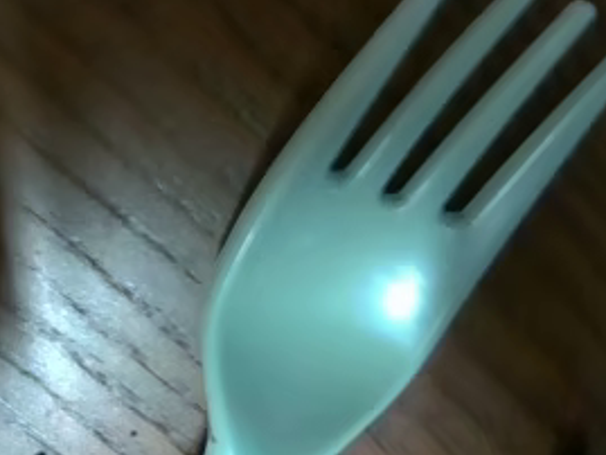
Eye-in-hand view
**How far is the spot at [512, 386] from me, looking through this camera? Round it.**
Somewhere near 9 centimeters.

**What's the depth to the spot at [368, 357]? Round it.**
It's roughly 8 centimeters from the lens.

**Tell me if the spot at [235, 127] is nearer to the camera than 5.4 centimeters.**
nope

**So is the spot at [14, 302] further from the camera than 5 centimeters, would you say?**
yep

**So how far away from us is the spot at [323, 253] in this picture? Round it.**
Estimated at 8 centimeters.

**What's the 3D distance the spot at [323, 253] to the spot at [512, 386]? Round it.**
About 3 centimeters apart.

